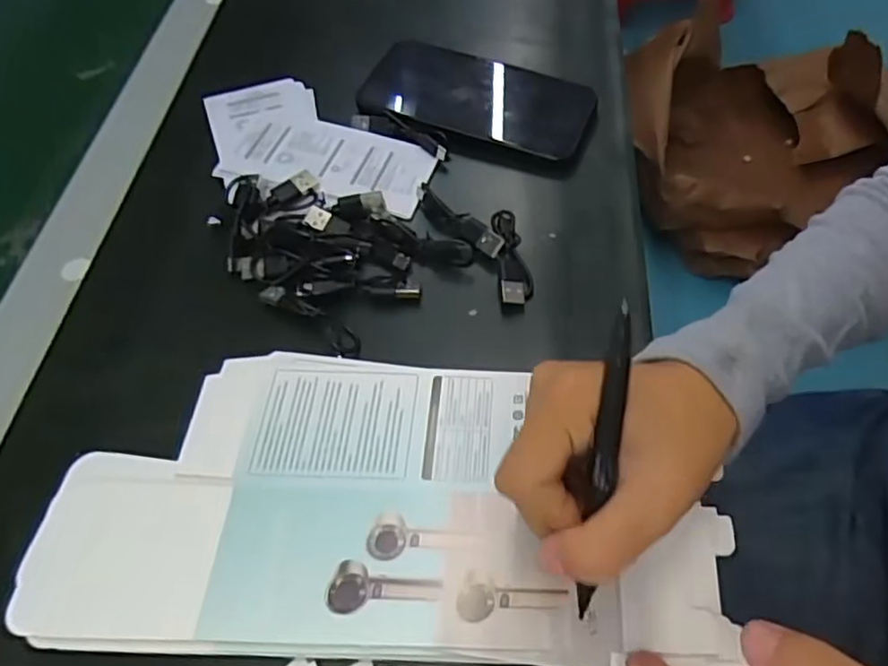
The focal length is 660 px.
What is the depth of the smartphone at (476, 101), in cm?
43.2
